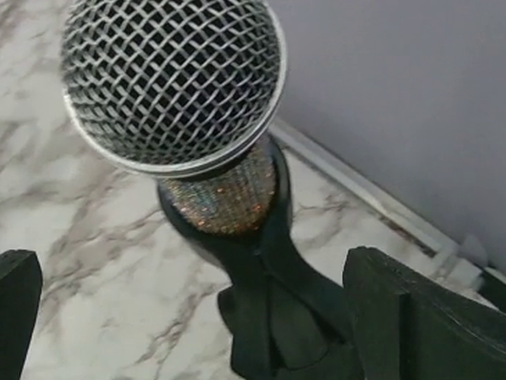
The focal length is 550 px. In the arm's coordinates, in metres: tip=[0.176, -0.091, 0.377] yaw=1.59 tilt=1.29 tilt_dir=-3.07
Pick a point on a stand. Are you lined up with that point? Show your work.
Stand: pixel (284, 312)
Where the gripper would land, going straight down: (287, 377)
Offset right in the image: about 0.022 m
Offset up in the image: about -0.006 m, ignoring height (the point only appears above the landing spot because of the viewpoint)
Image right, in the arm's axes = (cos(yaw), sin(yaw)) = (cos(1.59), sin(1.59)) = (-0.019, 1.000)
Image up, in the arm's axes = (-sin(yaw), cos(yaw)) = (-1.000, -0.019)
Move = offset right * image right + offset up * image up = 0.022 * (-0.019, 1.000) + (-0.006) * (-1.000, -0.019) = (0.006, 0.022) m
Goal = tip + move = (0.176, -0.091) + (0.006, 0.022) = (0.182, -0.069) m
Length of the move = sqrt(0.006^2 + 0.022^2) = 0.023 m
Lined up (within 0.02 m)? 0.023 >= 0.02, so no
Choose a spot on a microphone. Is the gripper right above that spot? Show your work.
Microphone: pixel (173, 46)
Where the gripper would land, going straight down: (287, 377)
Offset right in the image: about 0.010 m, ignoring height (the point only appears left of the landing spot because of the viewpoint)
Offset up in the image: about 0.027 m
Image right, in the arm's axes = (cos(yaw), sin(yaw)) = (cos(1.59), sin(1.59)) = (-0.019, 1.000)
Image up, in the arm's axes = (-sin(yaw), cos(yaw)) = (-1.000, -0.019)
Move = offset right * image right + offset up * image up = 0.010 * (-0.019, 1.000) + 0.027 * (-1.000, -0.019) = (-0.027, 0.009) m
Goal = tip + move = (0.176, -0.091) + (-0.027, 0.009) = (0.149, -0.082) m
Length of the move = sqrt((-0.027)^2 + 0.009^2) = 0.028 m
Lined up (within 0.02 m)? 0.028 >= 0.02, so no
